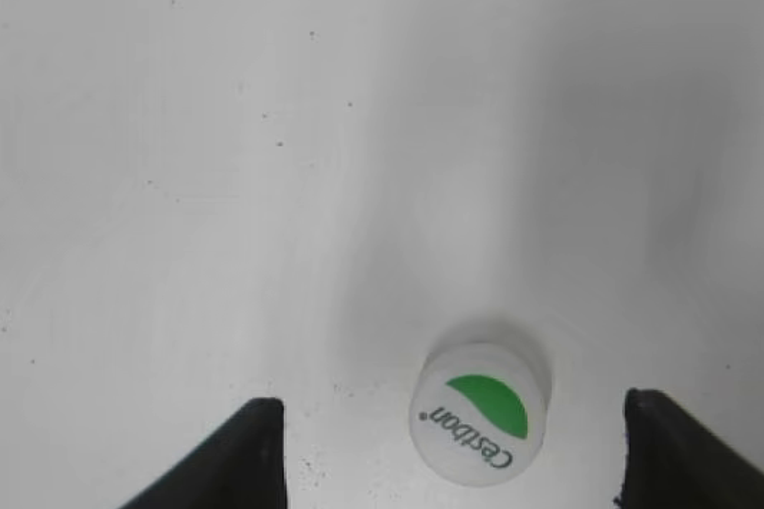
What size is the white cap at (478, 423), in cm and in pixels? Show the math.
Real size ≈ 3.1 cm
Edges: (478, 343), (478, 485)
Apparent size = 485 − 343 = 142 px
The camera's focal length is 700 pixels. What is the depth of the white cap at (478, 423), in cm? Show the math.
Depth = focal length × real size ÷ apparent size = 700 × 3.1 ÷ 142 = 15.3 cm
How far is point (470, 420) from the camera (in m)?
0.15
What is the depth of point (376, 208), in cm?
15.9
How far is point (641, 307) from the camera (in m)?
0.16
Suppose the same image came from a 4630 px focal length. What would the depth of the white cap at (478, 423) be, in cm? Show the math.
Depth = focal length × real size ÷ apparent size = 4630 × 3.1 ÷ 142 = 101.1 cm
